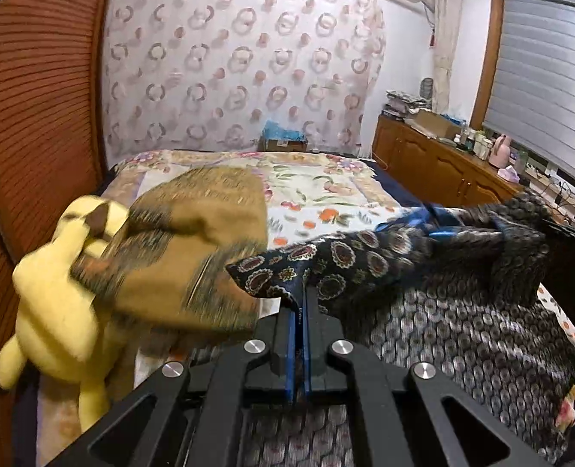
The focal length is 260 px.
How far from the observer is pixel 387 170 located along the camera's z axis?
6.714 ft

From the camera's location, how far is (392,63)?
174.6 centimetres

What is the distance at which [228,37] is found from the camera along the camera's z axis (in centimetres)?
141.3

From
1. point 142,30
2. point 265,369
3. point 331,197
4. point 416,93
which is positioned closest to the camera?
point 265,369

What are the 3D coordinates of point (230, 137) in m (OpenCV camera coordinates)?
(-0.424, -0.711, 1.853)

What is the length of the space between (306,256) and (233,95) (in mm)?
1891

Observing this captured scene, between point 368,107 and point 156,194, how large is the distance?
6.943 feet

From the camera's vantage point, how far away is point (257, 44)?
1498 mm

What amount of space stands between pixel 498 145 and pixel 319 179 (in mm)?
1260

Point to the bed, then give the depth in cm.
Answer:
(332, 187), 109.8 cm

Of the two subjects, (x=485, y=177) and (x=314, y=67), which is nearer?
(x=485, y=177)

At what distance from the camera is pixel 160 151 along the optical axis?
3.902 ft

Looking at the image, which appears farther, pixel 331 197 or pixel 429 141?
pixel 429 141

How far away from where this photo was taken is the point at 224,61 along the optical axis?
1514 millimetres

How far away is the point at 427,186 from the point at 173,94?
6.213 feet

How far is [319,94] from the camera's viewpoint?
5.951 feet

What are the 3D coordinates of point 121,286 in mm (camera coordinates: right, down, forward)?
(-140, 44, 188)

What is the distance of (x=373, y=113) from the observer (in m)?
2.01
